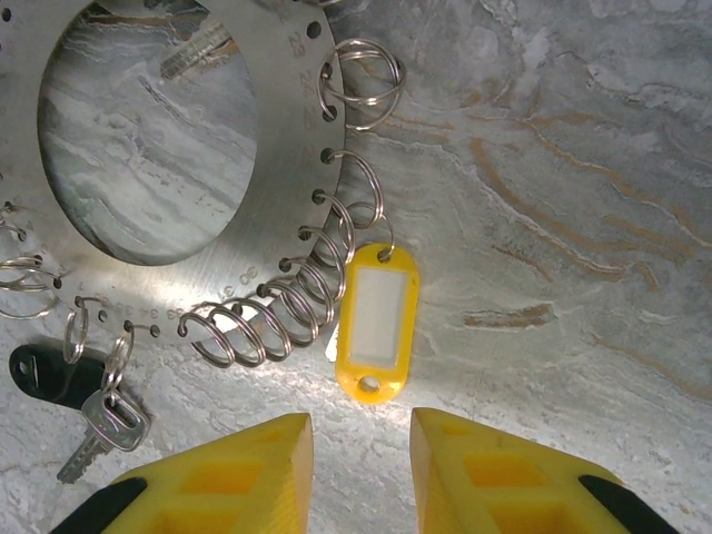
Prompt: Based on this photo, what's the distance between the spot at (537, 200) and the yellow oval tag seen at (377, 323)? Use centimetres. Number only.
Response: 5.6

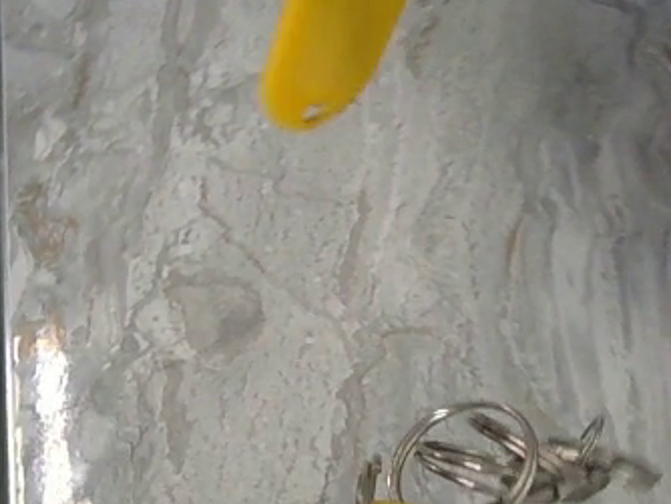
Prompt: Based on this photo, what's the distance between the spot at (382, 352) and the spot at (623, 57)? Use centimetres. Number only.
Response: 16.5

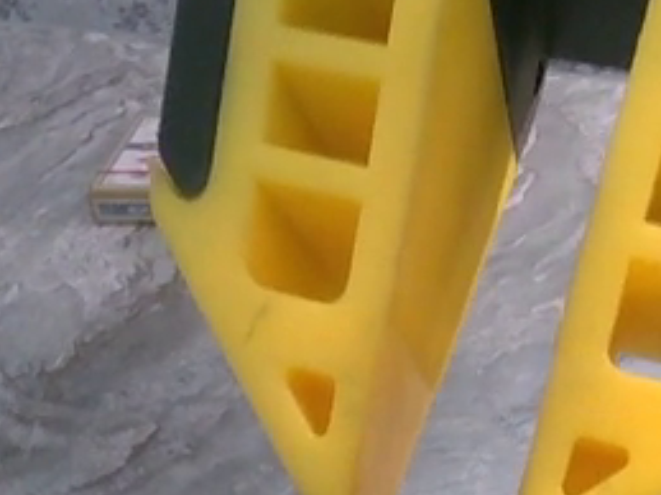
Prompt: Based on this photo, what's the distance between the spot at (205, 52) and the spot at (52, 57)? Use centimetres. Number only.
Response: 63.0

